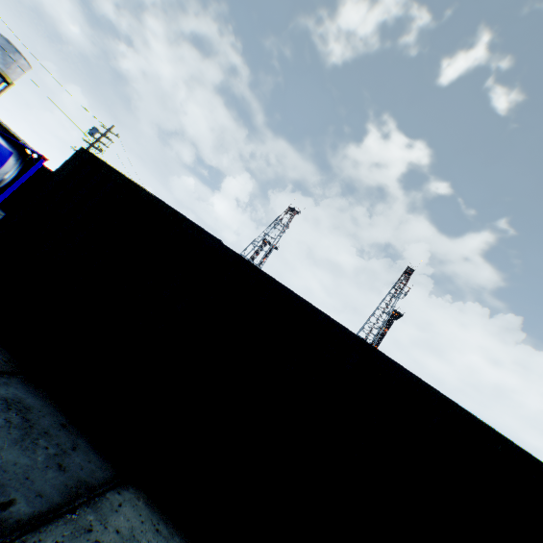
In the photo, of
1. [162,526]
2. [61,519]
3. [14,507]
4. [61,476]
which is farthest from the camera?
[162,526]

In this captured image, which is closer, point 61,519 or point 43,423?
point 61,519

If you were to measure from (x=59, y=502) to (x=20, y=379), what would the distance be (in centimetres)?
196

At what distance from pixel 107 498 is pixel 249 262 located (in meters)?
3.12

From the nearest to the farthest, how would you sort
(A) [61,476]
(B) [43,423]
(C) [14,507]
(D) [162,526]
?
(C) [14,507] → (A) [61,476] → (D) [162,526] → (B) [43,423]

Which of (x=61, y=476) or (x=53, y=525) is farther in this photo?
(x=61, y=476)

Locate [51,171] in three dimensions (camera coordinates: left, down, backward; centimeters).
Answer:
(1140, -517, -1684)

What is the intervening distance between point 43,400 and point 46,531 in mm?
1919

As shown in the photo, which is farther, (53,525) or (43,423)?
(43,423)

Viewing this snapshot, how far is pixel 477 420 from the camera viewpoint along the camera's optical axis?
3546mm

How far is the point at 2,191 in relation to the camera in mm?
12073

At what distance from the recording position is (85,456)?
11.5 feet

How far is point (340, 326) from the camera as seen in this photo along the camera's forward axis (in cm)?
411

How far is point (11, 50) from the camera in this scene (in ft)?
122

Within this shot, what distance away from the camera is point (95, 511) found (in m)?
2.90

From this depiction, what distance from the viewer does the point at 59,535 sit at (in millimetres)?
2458

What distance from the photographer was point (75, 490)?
297 cm

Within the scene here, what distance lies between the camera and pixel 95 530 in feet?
8.88

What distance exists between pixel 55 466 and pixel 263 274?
310 centimetres

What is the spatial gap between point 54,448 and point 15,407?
2.17ft

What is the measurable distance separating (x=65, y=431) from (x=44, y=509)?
3.95ft

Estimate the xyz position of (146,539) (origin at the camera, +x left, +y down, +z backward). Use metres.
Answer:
(1.20, 2.62, -2.98)

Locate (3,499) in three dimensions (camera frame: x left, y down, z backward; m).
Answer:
(2.07, 1.78, -2.45)
